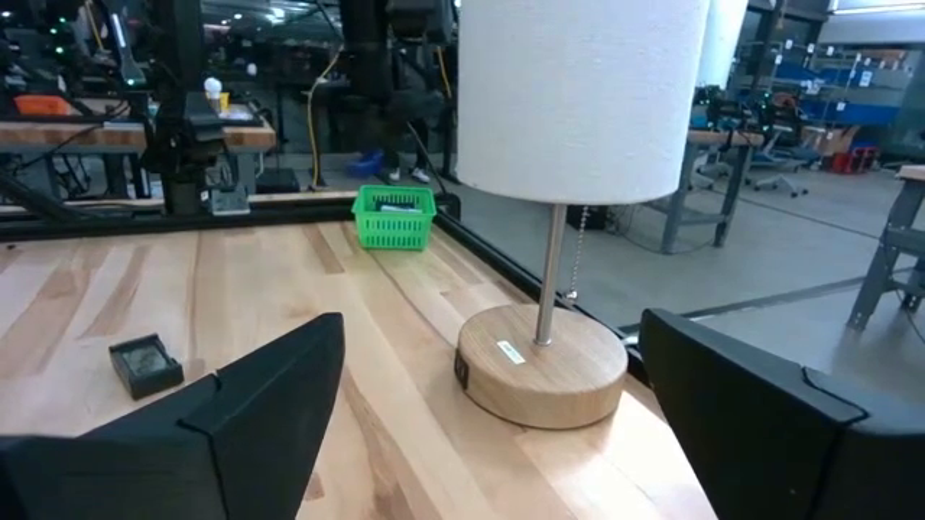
1. Give me the width of the green basket seen at (390, 230), please. Report lengths in cm.
10.3 centimeters
2. Of the two, the green basket seen at (390, 230) and the lamp seen at (580, 67), which is closest to the camera?
The lamp
